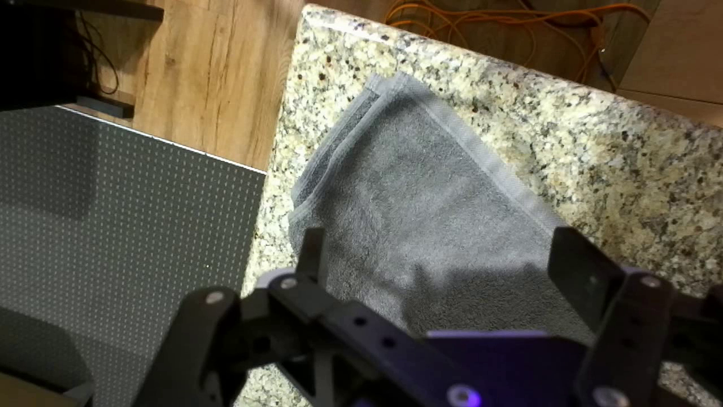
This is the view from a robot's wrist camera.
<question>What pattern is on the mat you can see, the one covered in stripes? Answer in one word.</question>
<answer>Dots</answer>
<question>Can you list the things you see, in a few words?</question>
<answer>Towel, speckled countertop, dotted mat, wood floor, orange cord, black gripper</answer>
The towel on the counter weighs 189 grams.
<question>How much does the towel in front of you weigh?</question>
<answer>189 grams</answer>
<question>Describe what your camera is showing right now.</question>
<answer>A gray towel lies on a speckled stone countertop beneath a black gripper, with a dotted gray mat, wood flooring and an orange cord around it.</answer>
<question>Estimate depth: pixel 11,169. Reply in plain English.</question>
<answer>It's 151.1cm away.</answer>
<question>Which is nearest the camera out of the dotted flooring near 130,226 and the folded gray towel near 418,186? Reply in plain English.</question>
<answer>The folded gray towel is in front.</answer>
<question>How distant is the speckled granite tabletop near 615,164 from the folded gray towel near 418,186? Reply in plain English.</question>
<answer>The distance is about 18.3cm.</answer>
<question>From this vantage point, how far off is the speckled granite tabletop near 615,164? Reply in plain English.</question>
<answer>Around 38.5cm.</answer>
